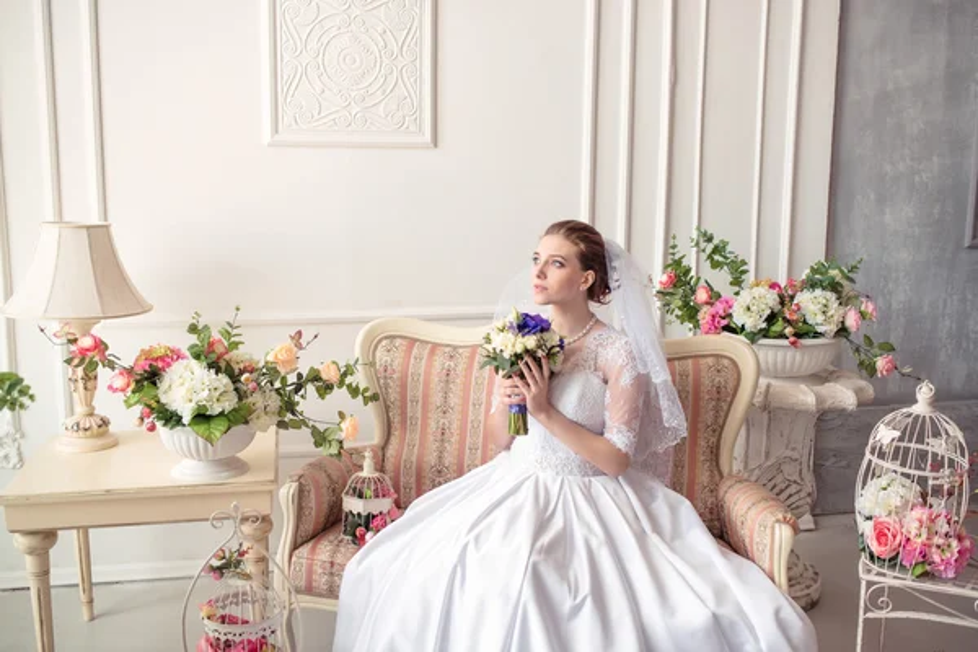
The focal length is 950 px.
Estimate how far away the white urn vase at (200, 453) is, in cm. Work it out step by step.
Endpoints: (159, 437), (256, 434)
Actual span ≈ 29.6 cm
Apparent span = sqrt((256 - 159)^2 + (437 - 434)^2) = 97 px
Depth = focal length * actual span / apparent span = 950 * 29.6 / 97 = 289.9 cm
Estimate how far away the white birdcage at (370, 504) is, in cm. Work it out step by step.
Endpoints: (368, 449), (368, 541)
Actual span ≈ 28.8 cm
Apparent span = 541 - 449 = 92 px
Depth = focal length * actual span / apparent span = 950 * 28.8 / 92 = 297.4 cm
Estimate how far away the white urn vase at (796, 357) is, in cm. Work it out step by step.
Endpoints: (752, 348), (840, 346)
Actual span ≈ 34.3 cm
Apparent span = sqrt((840 - 752)^2 + (348 - 346)^2) = 88 px
Depth = focal length * actual span / apparent span = 950 * 34.3 / 88 = 370.3 cm
